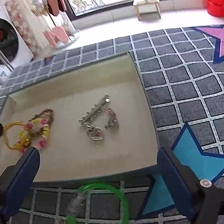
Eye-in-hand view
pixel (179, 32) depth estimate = 34.6cm.
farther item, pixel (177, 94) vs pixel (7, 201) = Pixel (177, 94).
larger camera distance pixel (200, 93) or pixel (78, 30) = Pixel (78, 30).
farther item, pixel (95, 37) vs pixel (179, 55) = Pixel (95, 37).
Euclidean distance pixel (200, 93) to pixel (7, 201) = 26.6cm.
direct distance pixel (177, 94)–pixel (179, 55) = 10.0cm.
